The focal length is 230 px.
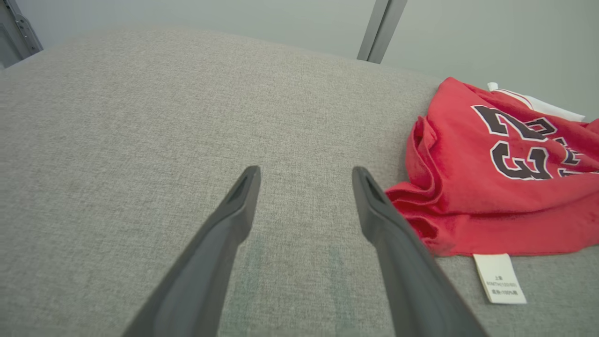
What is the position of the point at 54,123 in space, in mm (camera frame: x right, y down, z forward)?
(-198, -29, 171)

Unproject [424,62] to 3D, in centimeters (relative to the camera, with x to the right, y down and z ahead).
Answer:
(36.7, -28.9, 67.0)

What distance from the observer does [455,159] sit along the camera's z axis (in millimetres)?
173

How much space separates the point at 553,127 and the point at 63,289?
484mm

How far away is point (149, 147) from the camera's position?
0.170 metres

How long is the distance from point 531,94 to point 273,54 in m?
0.901

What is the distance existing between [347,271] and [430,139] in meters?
0.120

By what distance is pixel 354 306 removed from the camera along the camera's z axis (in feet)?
0.419

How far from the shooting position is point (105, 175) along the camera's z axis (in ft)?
0.487

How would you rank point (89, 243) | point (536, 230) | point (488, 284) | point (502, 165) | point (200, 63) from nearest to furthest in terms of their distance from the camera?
point (89, 243)
point (488, 284)
point (536, 230)
point (502, 165)
point (200, 63)

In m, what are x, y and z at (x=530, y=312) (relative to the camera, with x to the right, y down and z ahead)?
(0.151, 0.101, 0.139)

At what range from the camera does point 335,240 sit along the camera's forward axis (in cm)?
14.9

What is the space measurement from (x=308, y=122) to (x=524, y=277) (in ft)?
0.676

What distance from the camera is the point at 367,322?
0.124 m

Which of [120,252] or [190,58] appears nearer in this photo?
[120,252]

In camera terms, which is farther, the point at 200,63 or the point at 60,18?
the point at 60,18

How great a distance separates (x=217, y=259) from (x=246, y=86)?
21.4 centimetres

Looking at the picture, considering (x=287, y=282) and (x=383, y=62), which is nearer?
(x=287, y=282)

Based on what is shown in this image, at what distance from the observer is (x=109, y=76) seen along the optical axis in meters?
0.224

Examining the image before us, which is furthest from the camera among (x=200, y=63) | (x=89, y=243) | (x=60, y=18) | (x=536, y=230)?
(x=60, y=18)

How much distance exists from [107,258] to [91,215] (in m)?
0.031

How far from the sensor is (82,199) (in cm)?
13.6

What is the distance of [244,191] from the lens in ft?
0.288
